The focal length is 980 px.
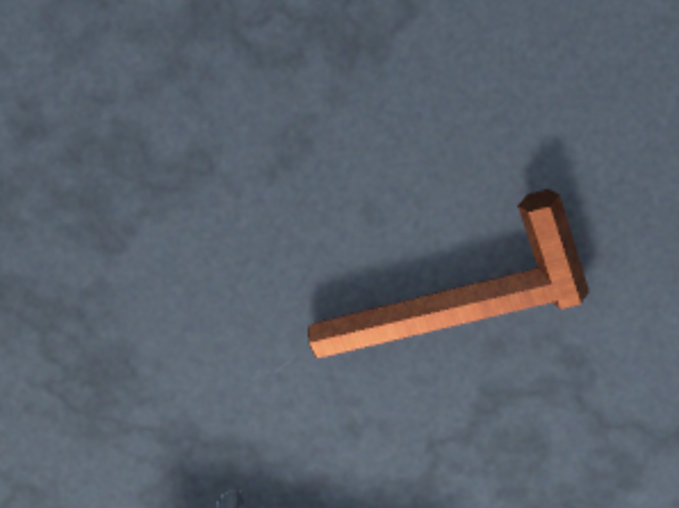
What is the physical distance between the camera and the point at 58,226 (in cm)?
19.2

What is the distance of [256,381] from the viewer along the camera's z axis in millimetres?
206

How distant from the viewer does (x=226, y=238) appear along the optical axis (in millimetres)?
188

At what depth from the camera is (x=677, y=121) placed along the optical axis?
163 millimetres
